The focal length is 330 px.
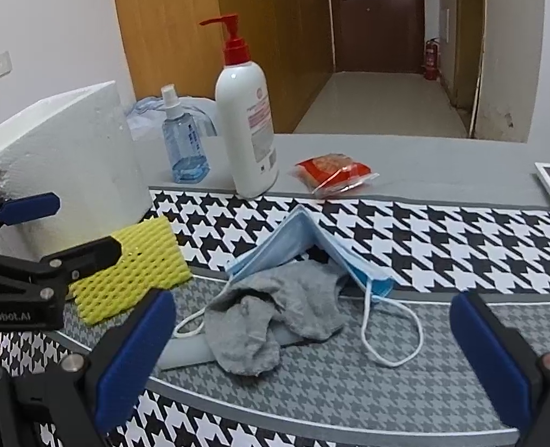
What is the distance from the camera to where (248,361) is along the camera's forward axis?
0.189 m

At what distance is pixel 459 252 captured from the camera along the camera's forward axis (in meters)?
0.261

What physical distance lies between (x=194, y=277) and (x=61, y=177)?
158mm

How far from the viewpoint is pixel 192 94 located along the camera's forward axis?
147.7cm

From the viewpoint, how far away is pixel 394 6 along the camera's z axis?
9.309ft

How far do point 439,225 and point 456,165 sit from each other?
125 mm

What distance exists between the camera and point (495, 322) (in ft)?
0.262

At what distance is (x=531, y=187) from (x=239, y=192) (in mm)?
348

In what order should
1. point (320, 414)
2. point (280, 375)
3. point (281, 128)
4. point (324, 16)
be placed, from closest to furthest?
point (320, 414)
point (280, 375)
point (281, 128)
point (324, 16)

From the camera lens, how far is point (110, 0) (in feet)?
3.988

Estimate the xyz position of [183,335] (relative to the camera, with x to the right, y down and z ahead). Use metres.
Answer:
(-0.068, 0.083, 0.229)

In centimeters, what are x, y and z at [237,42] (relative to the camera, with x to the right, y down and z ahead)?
(-4.1, -17.6, 29.2)

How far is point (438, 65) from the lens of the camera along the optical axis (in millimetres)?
2917

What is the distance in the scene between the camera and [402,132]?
213.1 cm

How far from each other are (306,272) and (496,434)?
18.2cm

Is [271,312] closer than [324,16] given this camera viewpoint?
Yes

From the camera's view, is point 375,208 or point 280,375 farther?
point 375,208

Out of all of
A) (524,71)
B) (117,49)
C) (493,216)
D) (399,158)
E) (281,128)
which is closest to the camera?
(493,216)

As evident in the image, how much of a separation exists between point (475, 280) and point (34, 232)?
14.98 inches

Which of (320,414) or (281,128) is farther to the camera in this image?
(281,128)

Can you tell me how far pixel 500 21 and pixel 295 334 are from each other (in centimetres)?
173.3

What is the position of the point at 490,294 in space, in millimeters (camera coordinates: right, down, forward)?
(168, 60, 219)

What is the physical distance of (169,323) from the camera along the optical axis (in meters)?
0.109
